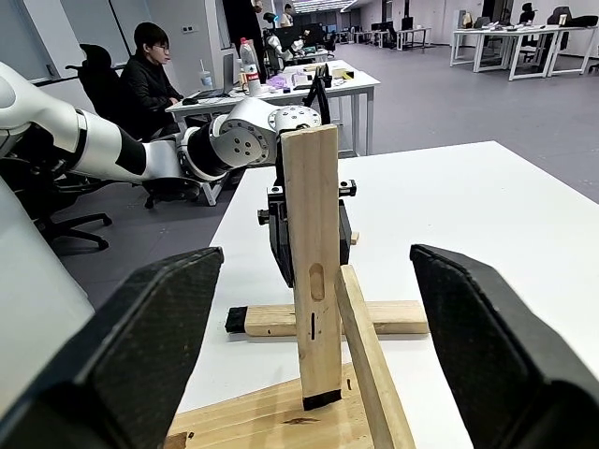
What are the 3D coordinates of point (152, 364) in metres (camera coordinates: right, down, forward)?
(-0.035, 0.028, 0.062)

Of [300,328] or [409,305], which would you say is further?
[409,305]

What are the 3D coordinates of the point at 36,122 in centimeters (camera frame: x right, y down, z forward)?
(-24.9, -10.5, 25.4)

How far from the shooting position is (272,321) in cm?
33.7

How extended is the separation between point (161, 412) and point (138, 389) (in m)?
0.011

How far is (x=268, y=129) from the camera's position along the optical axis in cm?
28.8

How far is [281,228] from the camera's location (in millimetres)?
230

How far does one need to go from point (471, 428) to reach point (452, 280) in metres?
0.035

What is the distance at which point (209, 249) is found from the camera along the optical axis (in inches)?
3.67

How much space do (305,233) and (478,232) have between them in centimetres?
36.6

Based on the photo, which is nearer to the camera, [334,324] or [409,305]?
[334,324]

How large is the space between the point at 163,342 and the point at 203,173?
12.47 inches

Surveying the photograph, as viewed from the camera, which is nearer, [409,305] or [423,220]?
[409,305]

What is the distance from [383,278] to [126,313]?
364mm

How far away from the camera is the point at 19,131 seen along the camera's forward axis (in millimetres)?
248

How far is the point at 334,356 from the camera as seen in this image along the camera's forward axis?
0.228 m

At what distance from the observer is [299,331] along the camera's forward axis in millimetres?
217

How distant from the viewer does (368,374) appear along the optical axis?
130 mm

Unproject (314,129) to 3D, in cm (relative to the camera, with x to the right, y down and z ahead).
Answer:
(0.2, -6.5, 16.9)

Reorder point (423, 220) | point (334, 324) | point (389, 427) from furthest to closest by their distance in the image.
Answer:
point (423, 220) > point (334, 324) > point (389, 427)

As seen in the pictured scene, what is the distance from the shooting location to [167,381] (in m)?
0.067

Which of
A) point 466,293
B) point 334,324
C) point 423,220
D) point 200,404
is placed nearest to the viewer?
point 466,293

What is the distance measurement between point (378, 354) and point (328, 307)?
8.0cm
